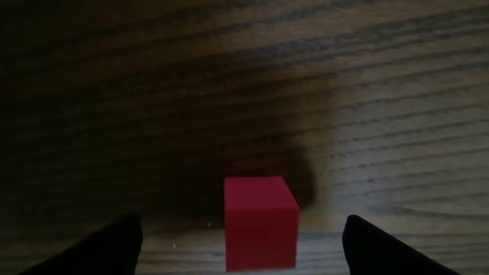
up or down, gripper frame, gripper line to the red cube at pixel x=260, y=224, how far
Jog 0.4 inches up.
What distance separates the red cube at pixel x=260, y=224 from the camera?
Estimated at 3.3 inches.
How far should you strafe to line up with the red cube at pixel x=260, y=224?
It's 0.3 inches right.
